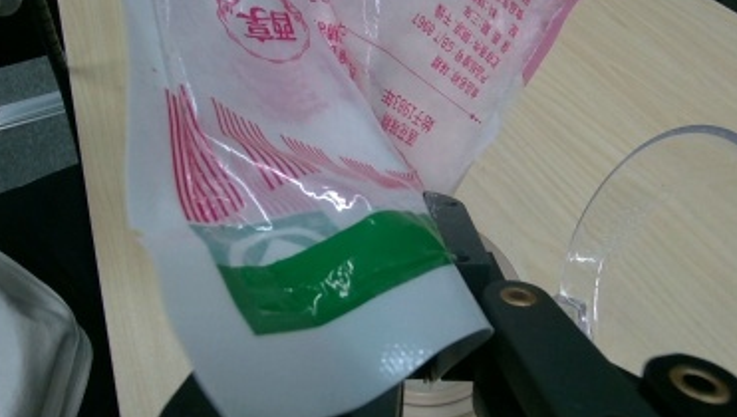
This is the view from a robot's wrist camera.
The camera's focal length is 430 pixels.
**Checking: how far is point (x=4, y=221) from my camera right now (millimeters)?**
From the lens, point (x=4, y=221) is about 393 mm away.

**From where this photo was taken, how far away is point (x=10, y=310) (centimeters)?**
Relative to the camera, point (x=10, y=310) sits at a depth of 30 cm.

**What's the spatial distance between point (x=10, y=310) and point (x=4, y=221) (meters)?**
In the real scene, point (x=10, y=310) and point (x=4, y=221) are separated by 0.14 m, point to point.

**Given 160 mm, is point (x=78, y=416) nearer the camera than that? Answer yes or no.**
No.

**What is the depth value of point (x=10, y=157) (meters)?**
The distance between the lens and point (x=10, y=157) is 1.17 m.

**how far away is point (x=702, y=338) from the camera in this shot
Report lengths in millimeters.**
The camera is separated from point (x=702, y=338) by 238 mm.

